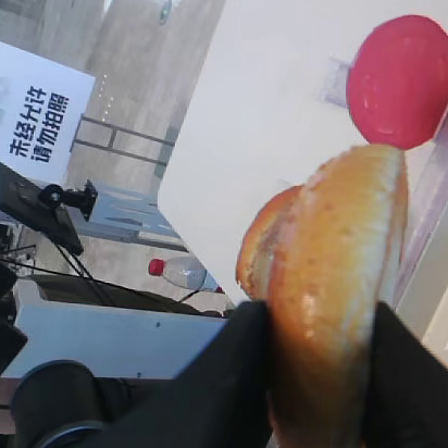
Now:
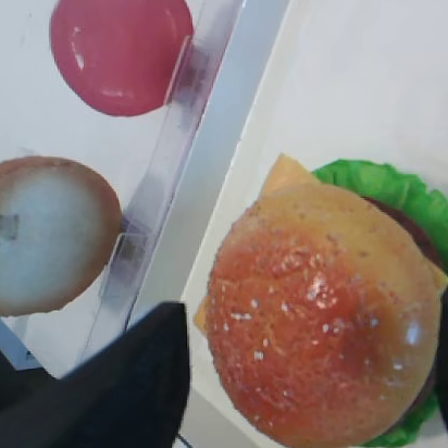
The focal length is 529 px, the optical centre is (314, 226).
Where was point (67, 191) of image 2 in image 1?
hidden
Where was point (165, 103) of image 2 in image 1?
[430, 140]
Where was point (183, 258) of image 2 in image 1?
[436, 285]
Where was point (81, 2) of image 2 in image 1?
[374, 53]
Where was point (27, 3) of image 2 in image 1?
[291, 60]
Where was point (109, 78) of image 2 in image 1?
[386, 118]
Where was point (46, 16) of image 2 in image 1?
[307, 70]
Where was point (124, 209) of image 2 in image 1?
hidden
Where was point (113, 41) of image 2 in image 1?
[394, 85]
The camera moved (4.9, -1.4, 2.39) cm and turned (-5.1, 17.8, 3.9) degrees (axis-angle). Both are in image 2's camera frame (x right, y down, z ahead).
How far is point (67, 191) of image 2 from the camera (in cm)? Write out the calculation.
Match in image 1: hidden, so can't triangulate
Depth by eye ≈ 30.3 cm
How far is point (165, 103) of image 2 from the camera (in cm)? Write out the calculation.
Match in image 1: (430, 140)
Lens distortion: small
With the camera's turn undone = (430, 140) rotated by (5.1, -17.8, -3.9) degrees = (257, 90)
Shift in x = 257 - 165 = 92 px
Pixels from centre = 257 - 314 = -57 px
Depth = (focal length * move right - pixels from centre * move ahead) / shift = (529 * 4.9 - (-57) * 2.39) / 92 = (2592.1 - (-136.23)) / 92 = 2728.33 / 92 = 29.7 cm
